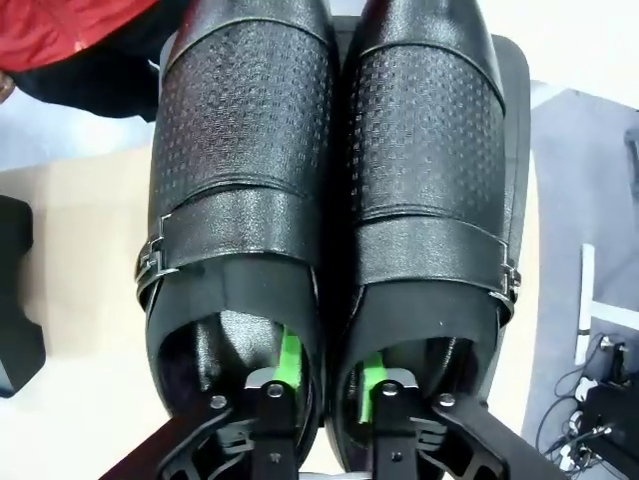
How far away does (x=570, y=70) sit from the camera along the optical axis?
0.968 feet

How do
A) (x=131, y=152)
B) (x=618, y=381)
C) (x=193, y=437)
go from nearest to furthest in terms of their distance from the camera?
(x=193, y=437), (x=131, y=152), (x=618, y=381)

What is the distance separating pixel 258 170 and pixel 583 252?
1429mm

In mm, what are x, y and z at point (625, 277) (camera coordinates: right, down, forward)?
(1298, 129, 1142)

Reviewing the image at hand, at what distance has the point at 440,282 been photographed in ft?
0.365

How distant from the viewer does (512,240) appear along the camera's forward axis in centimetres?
19.5

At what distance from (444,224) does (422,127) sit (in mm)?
36

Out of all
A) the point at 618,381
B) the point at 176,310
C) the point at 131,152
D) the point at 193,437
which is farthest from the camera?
the point at 618,381

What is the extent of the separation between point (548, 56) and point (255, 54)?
1.128ft

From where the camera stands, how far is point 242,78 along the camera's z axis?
0.120 meters

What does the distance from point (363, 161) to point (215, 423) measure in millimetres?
101

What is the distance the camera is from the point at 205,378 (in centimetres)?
13.8

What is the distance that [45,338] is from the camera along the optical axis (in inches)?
11.18

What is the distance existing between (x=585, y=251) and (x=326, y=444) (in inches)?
51.51

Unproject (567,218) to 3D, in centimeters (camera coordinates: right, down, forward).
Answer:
(91.5, -10.5, 112.0)

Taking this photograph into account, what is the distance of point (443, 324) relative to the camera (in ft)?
0.351

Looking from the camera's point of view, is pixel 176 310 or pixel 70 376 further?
pixel 70 376

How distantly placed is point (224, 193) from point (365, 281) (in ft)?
0.178

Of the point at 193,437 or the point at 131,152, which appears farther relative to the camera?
the point at 131,152

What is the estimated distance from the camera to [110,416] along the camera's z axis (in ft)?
0.938

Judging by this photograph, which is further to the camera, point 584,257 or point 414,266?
point 584,257

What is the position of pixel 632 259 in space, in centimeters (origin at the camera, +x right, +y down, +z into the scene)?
(135.1, 5.4, 114.5)

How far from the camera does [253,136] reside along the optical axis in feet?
0.388
